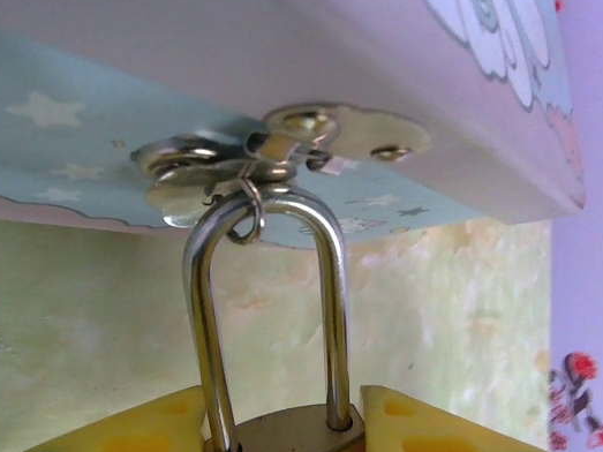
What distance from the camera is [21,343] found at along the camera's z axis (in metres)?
0.092

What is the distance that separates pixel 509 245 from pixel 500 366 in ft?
0.325

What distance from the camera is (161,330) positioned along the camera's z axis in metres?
0.119

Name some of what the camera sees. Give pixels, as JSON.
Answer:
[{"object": "tin", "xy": [83, 81]}]

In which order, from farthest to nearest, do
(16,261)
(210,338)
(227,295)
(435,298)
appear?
(435,298)
(227,295)
(16,261)
(210,338)

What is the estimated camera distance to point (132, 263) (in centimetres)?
11.4

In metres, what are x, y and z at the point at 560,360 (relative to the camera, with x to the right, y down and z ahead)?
(0.310, 0.161, 0.549)

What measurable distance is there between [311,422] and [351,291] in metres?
0.113

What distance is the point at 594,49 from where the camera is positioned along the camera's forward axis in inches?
23.39

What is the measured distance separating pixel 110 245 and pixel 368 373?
135mm

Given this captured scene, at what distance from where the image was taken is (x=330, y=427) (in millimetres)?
82

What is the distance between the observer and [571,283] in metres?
0.557

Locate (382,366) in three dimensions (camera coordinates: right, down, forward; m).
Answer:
(0.037, 0.065, 0.211)

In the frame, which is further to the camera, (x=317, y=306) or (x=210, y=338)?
(x=317, y=306)

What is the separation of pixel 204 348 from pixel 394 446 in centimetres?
3.2

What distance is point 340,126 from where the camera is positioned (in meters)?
0.053

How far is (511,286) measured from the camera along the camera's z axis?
0.386 meters

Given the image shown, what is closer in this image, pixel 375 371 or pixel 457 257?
pixel 375 371
